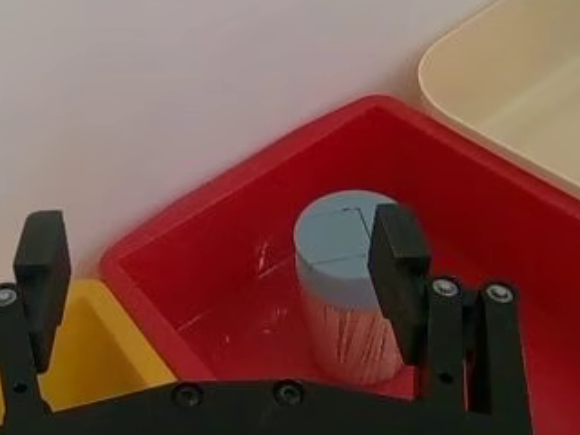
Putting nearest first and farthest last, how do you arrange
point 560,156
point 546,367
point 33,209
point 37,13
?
point 37,13 → point 33,209 → point 546,367 → point 560,156

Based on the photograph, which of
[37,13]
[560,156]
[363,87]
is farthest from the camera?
[560,156]

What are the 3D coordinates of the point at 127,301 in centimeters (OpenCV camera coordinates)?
(-7.1, 3.6, 30.8)

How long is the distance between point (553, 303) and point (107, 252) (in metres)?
0.21

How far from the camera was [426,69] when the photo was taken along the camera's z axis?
1.305 ft

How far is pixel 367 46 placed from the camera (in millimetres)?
385

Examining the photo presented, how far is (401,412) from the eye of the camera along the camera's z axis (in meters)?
0.11

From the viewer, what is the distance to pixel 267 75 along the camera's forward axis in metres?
0.35

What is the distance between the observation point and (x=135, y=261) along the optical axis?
33.0cm

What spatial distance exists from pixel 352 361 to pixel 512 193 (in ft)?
0.34

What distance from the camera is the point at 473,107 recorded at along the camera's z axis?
44.7 centimetres

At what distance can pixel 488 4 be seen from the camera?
17.09 inches

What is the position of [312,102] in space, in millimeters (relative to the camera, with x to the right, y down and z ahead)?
(11, -61, 380)

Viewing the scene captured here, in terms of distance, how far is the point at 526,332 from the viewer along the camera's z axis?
1.166 feet

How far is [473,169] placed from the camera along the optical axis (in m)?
0.35

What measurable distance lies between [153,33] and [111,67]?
23 mm

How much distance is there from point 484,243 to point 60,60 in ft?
0.72

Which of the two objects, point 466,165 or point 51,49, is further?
point 466,165

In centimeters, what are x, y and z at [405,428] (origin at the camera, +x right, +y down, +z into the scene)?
(1.6, 3.1, 10.9)

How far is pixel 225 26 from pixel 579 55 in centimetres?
28.4

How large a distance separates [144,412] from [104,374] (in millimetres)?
224

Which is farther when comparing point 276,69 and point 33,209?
point 276,69

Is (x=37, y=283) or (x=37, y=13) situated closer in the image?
(x=37, y=283)
